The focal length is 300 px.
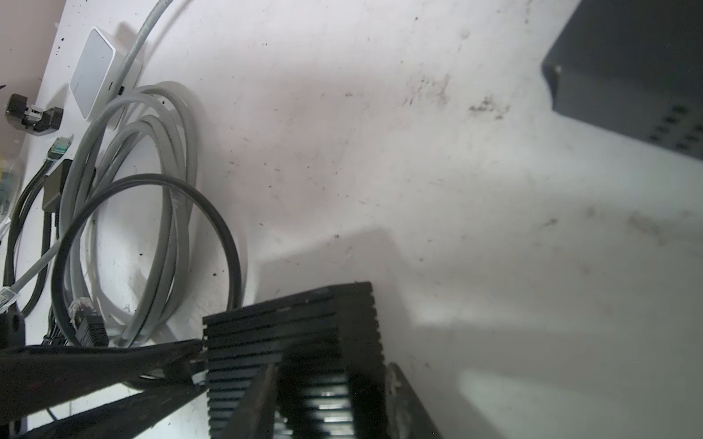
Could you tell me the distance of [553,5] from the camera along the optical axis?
9.7cm

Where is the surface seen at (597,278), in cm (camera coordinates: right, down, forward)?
(6.4, 1.4, 8.4)

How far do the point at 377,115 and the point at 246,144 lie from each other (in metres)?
0.08

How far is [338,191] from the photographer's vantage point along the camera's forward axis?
0.419 feet

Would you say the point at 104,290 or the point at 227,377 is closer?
the point at 227,377

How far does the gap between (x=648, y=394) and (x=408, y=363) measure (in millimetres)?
58

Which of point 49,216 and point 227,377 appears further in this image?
point 49,216

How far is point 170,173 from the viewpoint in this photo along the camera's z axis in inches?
6.57

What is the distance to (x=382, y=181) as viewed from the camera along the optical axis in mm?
118

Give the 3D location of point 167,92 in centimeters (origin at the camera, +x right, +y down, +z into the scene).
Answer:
(-13.2, -8.5, 20.1)

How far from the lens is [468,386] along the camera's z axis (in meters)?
0.10

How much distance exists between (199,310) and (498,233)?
0.15 m

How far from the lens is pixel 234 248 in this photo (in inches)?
5.86

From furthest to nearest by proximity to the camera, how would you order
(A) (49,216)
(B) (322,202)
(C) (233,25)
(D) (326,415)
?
1. (A) (49,216)
2. (C) (233,25)
3. (B) (322,202)
4. (D) (326,415)

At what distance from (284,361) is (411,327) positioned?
0.04 metres

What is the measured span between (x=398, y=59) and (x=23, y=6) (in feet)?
2.46

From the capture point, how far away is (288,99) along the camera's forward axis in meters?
0.15

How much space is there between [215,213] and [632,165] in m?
0.16

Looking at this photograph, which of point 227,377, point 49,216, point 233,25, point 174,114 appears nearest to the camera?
point 227,377

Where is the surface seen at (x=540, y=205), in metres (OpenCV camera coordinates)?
(0.055, -0.004, 0.092)

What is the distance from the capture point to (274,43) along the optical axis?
0.16 meters

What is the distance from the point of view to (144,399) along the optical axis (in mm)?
124

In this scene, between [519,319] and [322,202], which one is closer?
[519,319]
